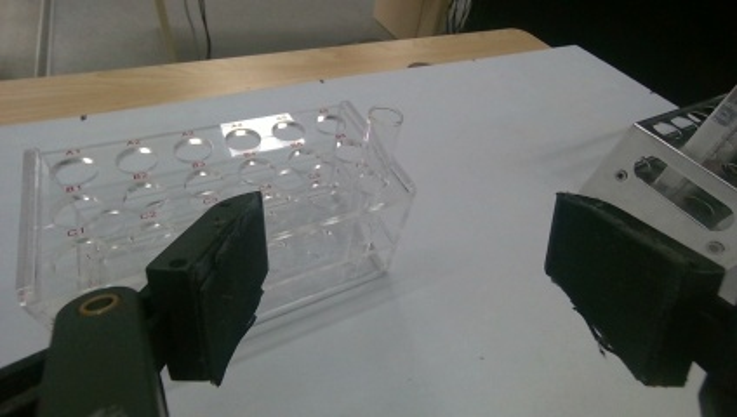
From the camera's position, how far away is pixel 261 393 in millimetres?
178

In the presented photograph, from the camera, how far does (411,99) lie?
1.225 feet

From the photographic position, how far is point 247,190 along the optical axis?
16.9 cm

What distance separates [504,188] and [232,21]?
2.067 m

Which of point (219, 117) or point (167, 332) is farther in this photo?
point (219, 117)

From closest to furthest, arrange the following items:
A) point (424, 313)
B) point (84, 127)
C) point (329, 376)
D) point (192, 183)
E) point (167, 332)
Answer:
point (167, 332) < point (192, 183) < point (329, 376) < point (424, 313) < point (84, 127)

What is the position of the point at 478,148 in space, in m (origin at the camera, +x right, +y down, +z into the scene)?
(0.099, -0.054, 0.336)

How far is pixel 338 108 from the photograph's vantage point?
219 millimetres

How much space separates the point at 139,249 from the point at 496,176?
26.2 centimetres

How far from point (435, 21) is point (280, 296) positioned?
1.797 metres

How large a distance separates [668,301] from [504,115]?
1.134 feet

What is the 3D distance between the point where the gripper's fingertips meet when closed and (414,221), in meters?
0.157

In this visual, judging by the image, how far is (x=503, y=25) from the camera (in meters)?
1.318

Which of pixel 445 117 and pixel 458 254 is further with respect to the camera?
pixel 445 117

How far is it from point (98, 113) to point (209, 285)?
303 mm

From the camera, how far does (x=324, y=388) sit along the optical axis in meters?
0.184

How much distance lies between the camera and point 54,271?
0.132 metres

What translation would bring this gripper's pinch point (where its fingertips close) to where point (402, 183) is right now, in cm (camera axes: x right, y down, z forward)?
(0.7, -1.4, 7.3)

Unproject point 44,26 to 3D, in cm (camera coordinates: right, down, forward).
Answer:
(-141.1, -79.2, 163.5)

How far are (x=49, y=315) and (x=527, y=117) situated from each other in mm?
396

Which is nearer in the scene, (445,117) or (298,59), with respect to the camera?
(445,117)

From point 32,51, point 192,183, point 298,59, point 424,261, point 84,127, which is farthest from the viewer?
point 32,51

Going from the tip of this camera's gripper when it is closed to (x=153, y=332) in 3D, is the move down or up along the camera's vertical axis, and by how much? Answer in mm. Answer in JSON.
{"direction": "down", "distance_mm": 18}

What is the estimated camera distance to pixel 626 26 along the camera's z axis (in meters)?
0.947

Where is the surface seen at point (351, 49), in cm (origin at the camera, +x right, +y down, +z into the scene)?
(-2.0, -19.8, 47.0)

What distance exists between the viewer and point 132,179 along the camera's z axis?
0.537ft

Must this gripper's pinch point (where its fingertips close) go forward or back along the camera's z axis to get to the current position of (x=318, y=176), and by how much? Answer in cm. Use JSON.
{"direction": "forward", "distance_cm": 6.8}
